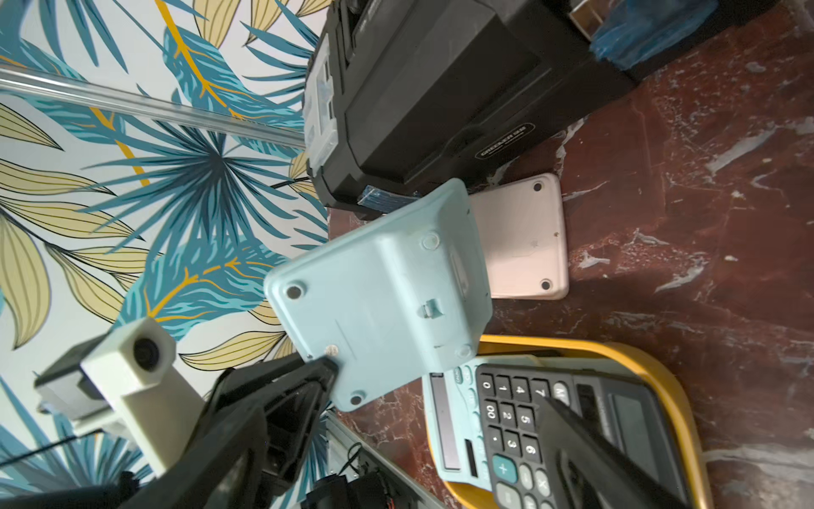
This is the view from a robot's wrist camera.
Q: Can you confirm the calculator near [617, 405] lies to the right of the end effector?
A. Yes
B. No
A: A.
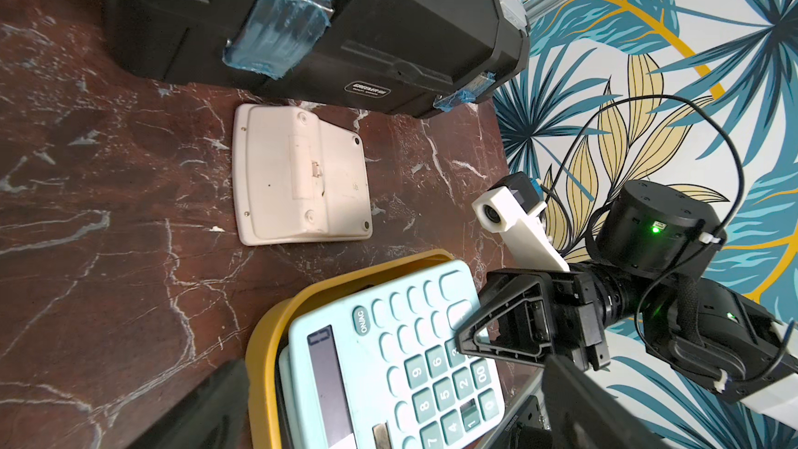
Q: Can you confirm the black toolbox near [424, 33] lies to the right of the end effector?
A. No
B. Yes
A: B.
